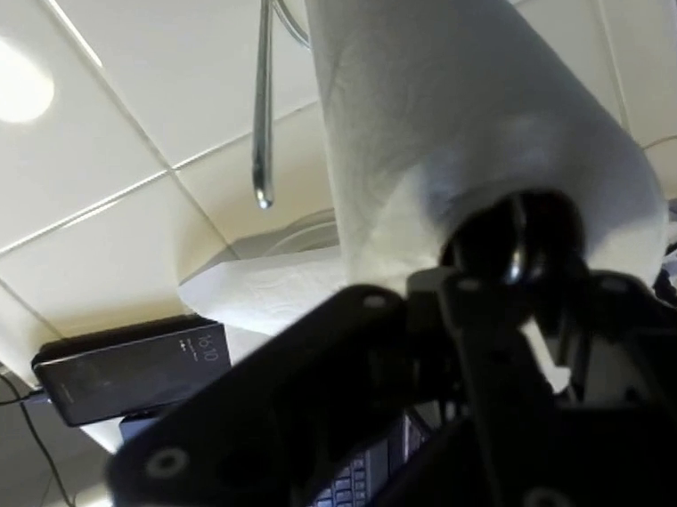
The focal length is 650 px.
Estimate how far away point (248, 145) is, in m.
0.447
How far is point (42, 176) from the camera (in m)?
0.434
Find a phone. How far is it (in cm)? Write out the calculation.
Position in the image: (136, 369)
Edge pixels: (43, 390), (229, 354)
Span in the image = √((229 - 43)² + (390 - 354)²) = 189 px
Actual span ≈ 14.6 cm
Distance = focal length · actual span / span in the image = 650 · 14.6 / 189 = 50.2 cm
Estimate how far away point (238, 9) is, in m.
0.397
